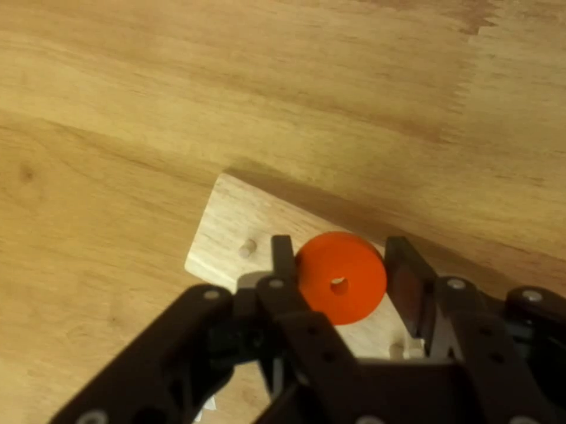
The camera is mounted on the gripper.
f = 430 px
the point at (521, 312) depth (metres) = 0.118
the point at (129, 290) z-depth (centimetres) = 23.5
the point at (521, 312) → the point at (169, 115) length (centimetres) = 17.0
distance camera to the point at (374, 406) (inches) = 2.9
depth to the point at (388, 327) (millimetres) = 201
